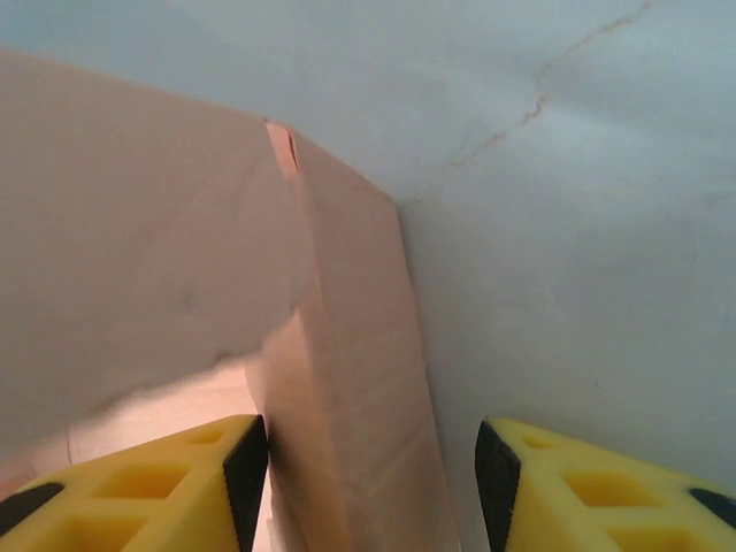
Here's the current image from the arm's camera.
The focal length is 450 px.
The distance between the lens and the pink wall at pixel (344,378) is 7.5 centimeters.
The distance of the pink wall at pixel (344,378) from point (621,355) is about 5.4 centimeters.
From the viewpoint of this photo, point (468,27) is 10.1 centimeters away.
Measured from the camera, point (229,158) is 6.5 centimeters away.
The camera's distance to point (472,94) comes out to 10.1 centimeters.
Out of point (245,156) and point (467,248), the one further from the camera is point (467,248).
By my estimate, point (621,355) is 8.7 centimeters from the camera.
The estimated depth of point (327,94) from the camera is 11.9 centimeters.
